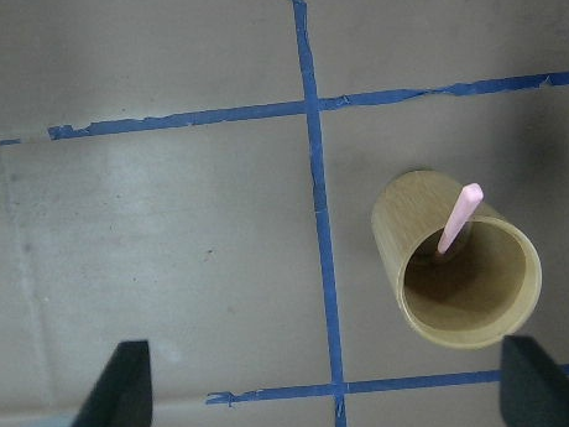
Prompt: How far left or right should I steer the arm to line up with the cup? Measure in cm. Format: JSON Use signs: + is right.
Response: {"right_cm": 11.3}

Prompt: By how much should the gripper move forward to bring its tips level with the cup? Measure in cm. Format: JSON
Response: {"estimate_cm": 21.6}

